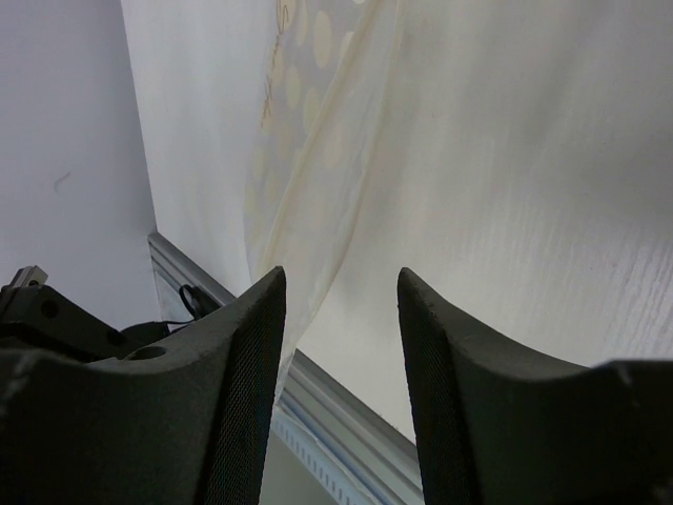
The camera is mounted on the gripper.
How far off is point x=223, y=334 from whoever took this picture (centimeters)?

9 cm

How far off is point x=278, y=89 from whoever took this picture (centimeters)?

34 cm

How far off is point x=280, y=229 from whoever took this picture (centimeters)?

39 cm

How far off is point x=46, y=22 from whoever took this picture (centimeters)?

57 cm

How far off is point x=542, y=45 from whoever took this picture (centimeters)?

19 cm

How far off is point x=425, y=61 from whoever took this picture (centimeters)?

24 cm

